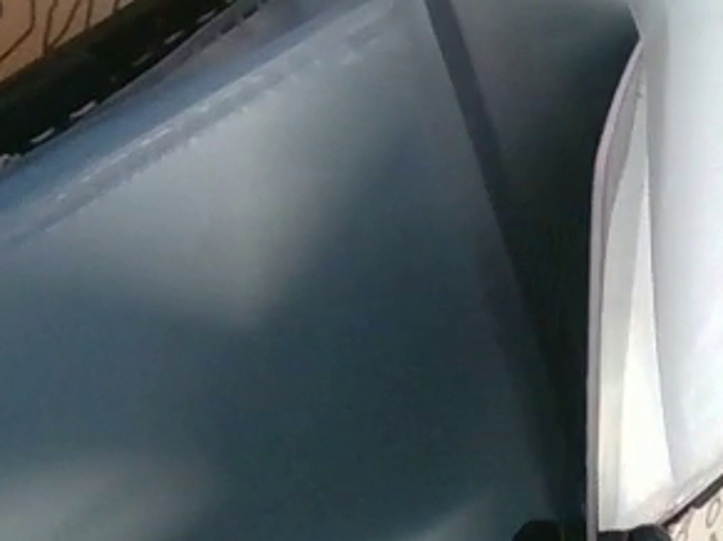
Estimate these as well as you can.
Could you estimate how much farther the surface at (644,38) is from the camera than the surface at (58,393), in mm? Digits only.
27
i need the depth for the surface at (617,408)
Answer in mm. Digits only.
113
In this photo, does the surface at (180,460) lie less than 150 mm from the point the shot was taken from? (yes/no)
Yes.
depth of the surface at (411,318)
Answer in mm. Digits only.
97
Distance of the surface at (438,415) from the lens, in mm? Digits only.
102
